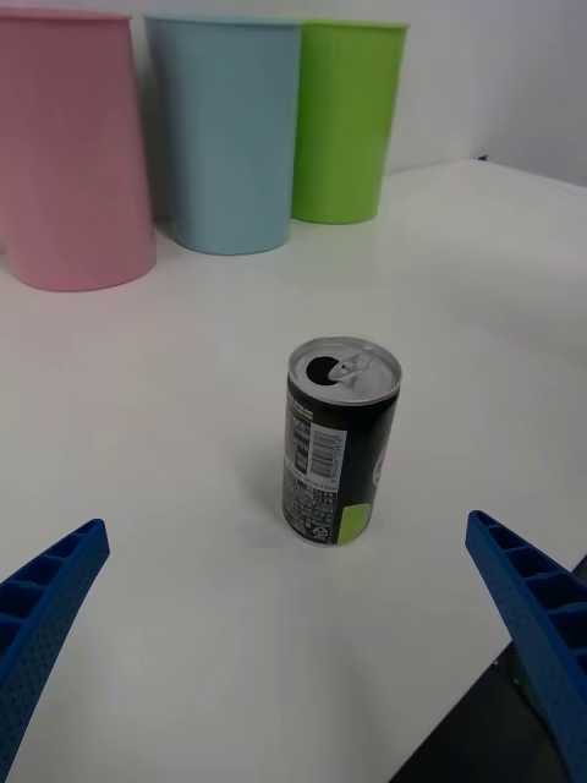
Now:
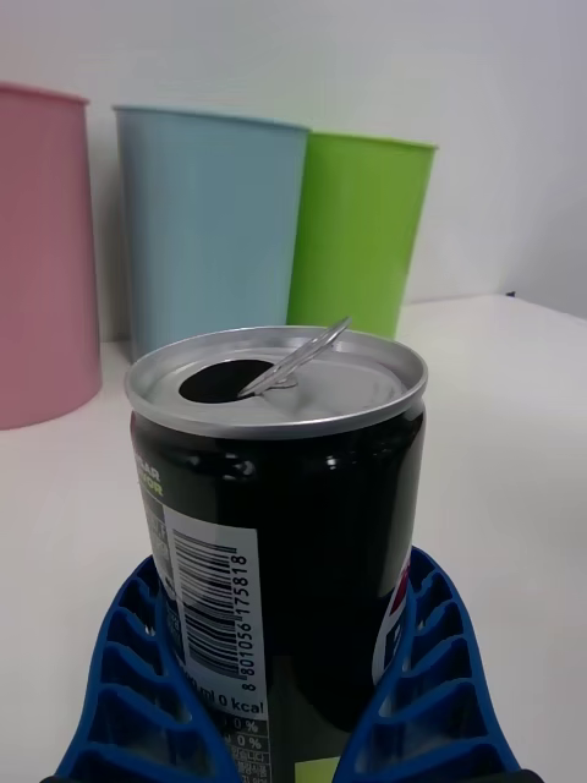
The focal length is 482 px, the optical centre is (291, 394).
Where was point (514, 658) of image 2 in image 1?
[456, 381]
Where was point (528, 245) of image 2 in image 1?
[499, 108]
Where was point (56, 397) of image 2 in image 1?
[132, 264]
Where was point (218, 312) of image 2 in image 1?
[242, 189]
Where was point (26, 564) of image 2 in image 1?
[158, 359]
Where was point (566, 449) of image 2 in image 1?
[508, 276]
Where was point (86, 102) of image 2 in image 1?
[129, 18]
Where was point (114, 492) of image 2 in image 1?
[195, 321]
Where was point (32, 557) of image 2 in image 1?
[159, 356]
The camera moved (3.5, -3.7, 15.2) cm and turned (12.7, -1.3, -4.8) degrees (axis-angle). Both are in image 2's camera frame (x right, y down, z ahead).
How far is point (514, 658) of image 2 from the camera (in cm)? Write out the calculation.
Same point in image 1: (456, 381)
Lens distortion: small
Without the rotation = (456, 381) rotated by (-12.7, 1.3, 4.8) degrees = (468, 504)
Disparity in y = 504 - 658 = -154 px
Pixels from centre = 504 - 394 = 110 px
Depth = (focal length · move down - pixels from centre · move ahead) / disparity = (482 · (-3.7) - 110 · 15.2) / (-154) = (-1783.4 - 1672) / (-154) = -3455.4 / (-154) = 22.4 cm
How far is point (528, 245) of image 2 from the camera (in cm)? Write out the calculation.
Same point in image 1: (499, 108)
Lens distortion: small
Without the rotation = (499, 108) rotated by (-12.7, 1.3, 4.8) degrees = (509, 252)
Disparity in x = 509 - 528 = -19 px
Pixels from centre = 509 - 291 = 218 px
Depth = (focal length · move right - pixels from centre · move ahead) / disparity = (482 · 3.5 - 218 · 15.2) / (-19) = (1687 - 3313.6) / (-19) = -1626.6 / (-19) = 85.6 cm
